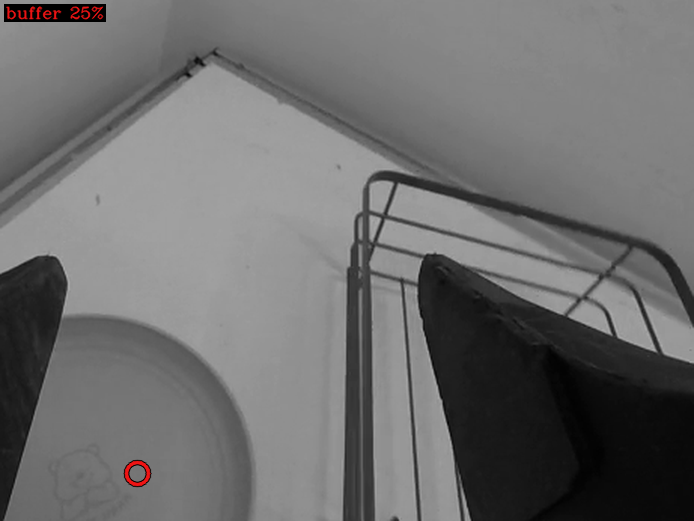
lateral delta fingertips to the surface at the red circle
6.6 cm to the left, roughly.
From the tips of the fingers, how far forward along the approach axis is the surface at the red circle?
Around 1.2 cm to go.
